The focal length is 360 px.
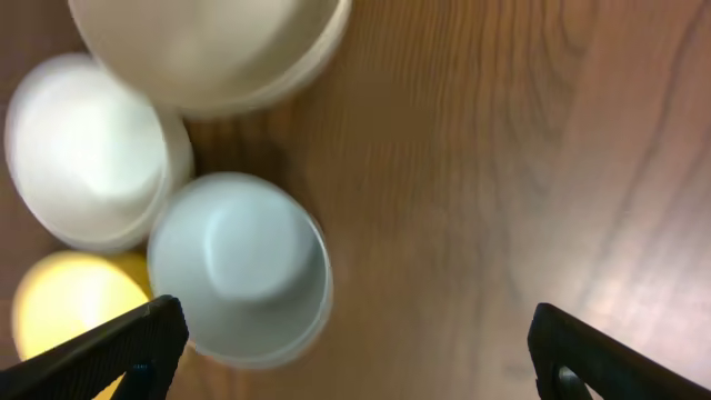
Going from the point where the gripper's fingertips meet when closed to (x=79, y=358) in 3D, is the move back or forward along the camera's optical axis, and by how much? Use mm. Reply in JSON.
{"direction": "back", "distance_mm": 33}

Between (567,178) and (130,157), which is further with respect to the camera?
(130,157)

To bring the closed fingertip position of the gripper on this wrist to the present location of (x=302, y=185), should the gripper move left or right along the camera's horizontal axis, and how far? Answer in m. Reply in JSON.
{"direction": "left", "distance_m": 0.035}

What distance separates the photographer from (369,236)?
25.3 cm

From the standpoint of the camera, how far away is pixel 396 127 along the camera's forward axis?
0.241m

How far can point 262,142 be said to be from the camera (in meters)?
0.259

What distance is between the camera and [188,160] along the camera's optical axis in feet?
0.830

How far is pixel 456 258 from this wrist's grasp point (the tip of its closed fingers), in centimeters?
16.6

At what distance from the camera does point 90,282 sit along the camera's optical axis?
25.6 cm

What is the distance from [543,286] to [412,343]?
0.097 meters

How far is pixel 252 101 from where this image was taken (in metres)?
0.253

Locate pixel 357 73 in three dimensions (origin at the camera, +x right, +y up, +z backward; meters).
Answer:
(0.003, 0.084, -0.242)

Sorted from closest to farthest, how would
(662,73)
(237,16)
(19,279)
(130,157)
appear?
(662,73) → (237,16) → (130,157) → (19,279)

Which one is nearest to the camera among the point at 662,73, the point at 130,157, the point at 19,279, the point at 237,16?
the point at 662,73

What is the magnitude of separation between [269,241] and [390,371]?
0.130 metres

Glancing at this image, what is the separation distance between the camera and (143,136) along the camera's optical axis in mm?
274

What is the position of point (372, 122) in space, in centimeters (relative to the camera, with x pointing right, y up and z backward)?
(1.4, 5.1, -24.4)

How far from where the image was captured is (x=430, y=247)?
24.7cm

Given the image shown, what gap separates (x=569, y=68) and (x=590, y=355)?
8.01 inches

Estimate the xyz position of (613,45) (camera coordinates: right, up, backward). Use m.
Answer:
(0.156, 0.092, -0.213)

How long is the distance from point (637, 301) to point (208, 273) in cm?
29.7

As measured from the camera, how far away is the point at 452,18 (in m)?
0.227

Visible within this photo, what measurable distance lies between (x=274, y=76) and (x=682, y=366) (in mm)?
327

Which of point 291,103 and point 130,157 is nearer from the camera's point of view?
point 291,103

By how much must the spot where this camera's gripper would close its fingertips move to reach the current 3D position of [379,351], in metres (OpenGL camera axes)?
(0.020, -0.077, -0.168)

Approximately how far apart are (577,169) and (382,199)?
124 millimetres

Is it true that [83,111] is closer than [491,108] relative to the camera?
No
